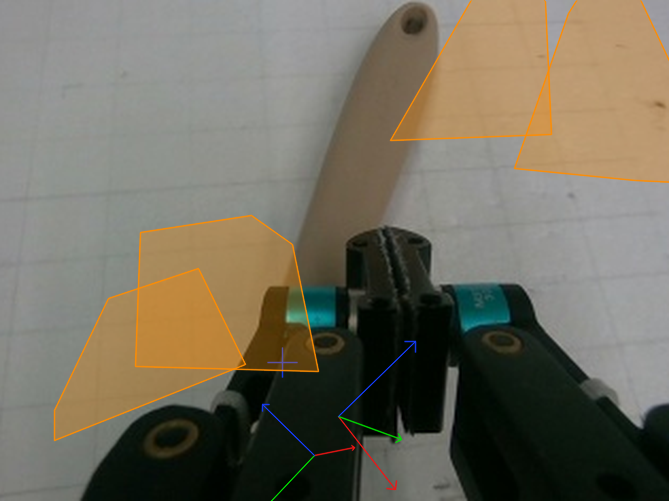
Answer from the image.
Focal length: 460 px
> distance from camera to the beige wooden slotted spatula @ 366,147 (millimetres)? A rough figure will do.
139 mm
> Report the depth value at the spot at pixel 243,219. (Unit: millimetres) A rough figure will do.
136 mm
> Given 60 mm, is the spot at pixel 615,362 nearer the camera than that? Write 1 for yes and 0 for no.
0
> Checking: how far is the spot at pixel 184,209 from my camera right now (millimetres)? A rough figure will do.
136 mm
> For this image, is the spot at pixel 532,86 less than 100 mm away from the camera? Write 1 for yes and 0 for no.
0
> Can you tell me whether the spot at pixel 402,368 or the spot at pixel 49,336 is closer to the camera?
The spot at pixel 402,368
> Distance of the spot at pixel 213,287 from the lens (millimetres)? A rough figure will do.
128 mm
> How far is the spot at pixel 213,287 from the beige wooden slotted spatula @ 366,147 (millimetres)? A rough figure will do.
61 mm
